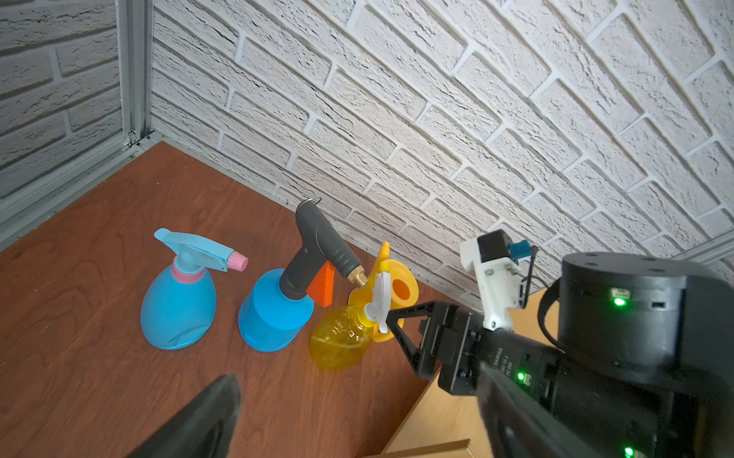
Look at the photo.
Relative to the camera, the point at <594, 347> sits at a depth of 15 centimeters.
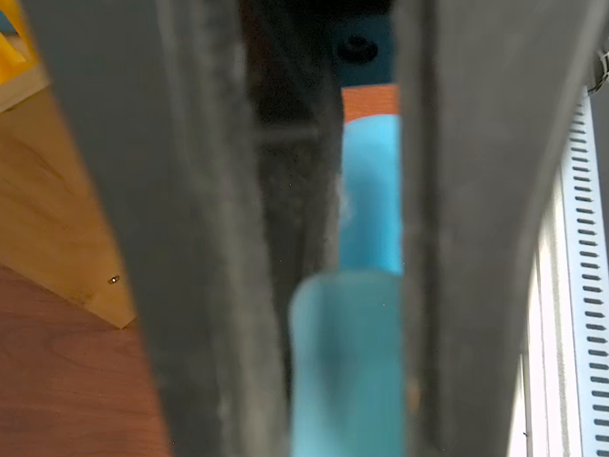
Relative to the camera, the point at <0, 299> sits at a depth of 40 centimeters.
